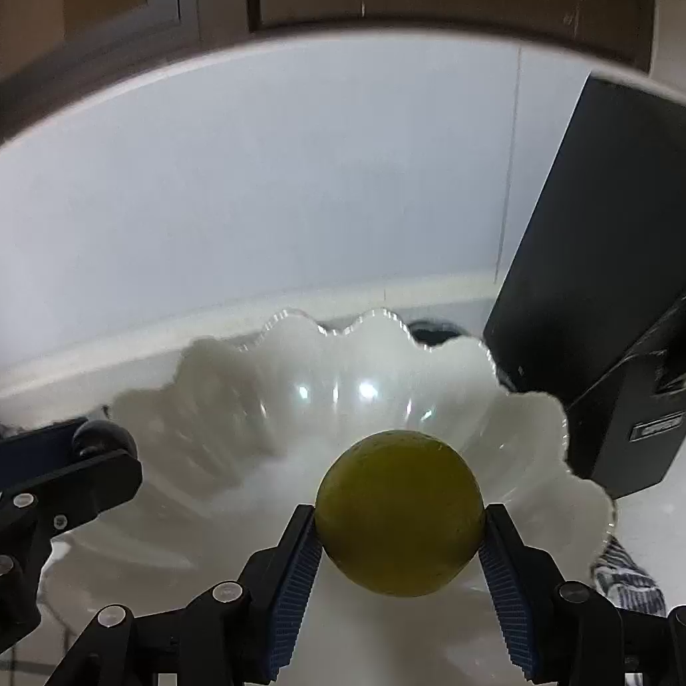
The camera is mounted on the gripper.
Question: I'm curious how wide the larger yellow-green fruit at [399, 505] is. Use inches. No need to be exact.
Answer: 2 in.

